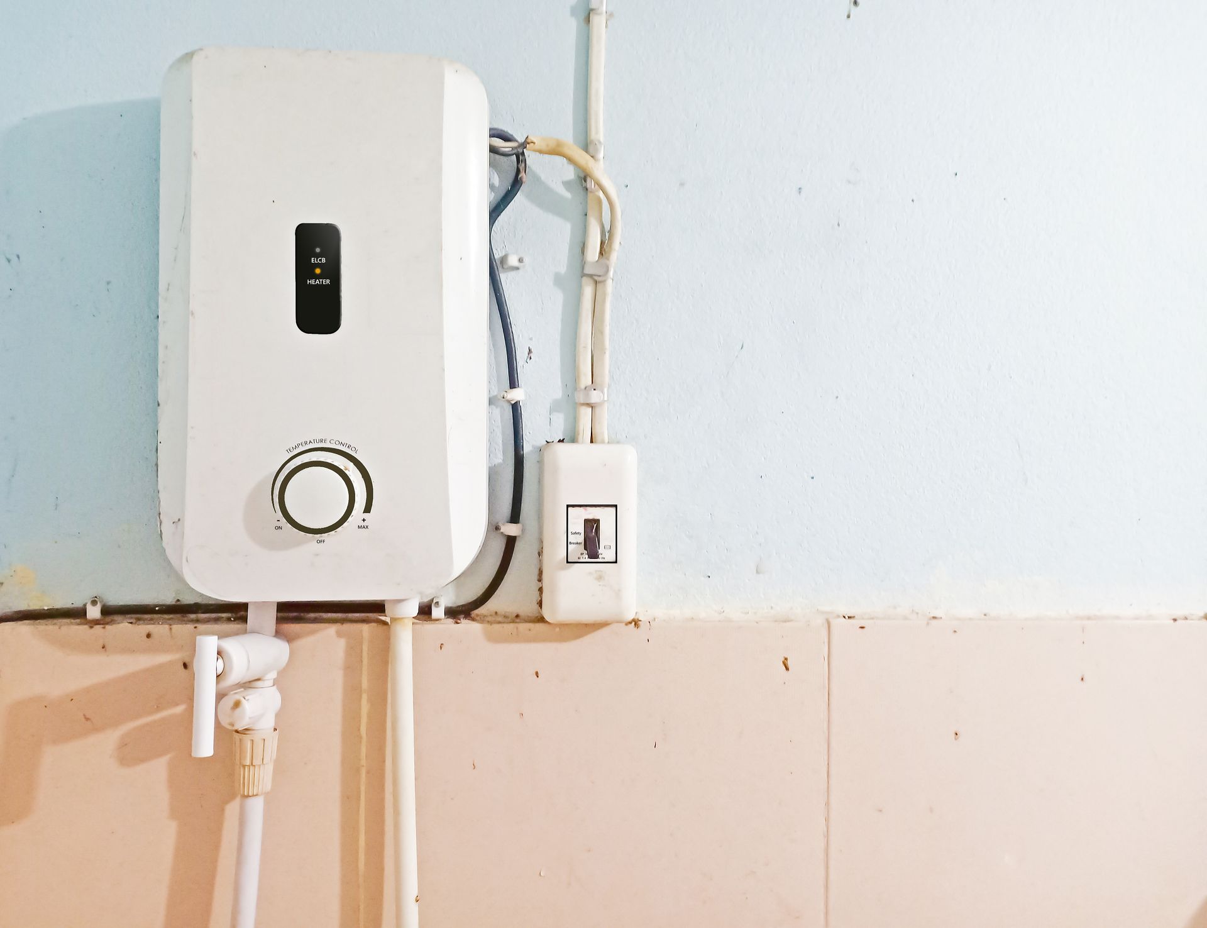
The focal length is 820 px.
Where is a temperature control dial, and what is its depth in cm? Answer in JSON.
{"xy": [321, 489], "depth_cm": 53.8}
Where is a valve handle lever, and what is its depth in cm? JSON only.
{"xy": [204, 693], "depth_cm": 51.9}
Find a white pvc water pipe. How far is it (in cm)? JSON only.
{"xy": [402, 759], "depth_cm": 61.0}
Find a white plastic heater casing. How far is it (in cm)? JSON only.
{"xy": [347, 376], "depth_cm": 54.8}
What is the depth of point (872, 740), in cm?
67.0
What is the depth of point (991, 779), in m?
0.682
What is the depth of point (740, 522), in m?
0.673
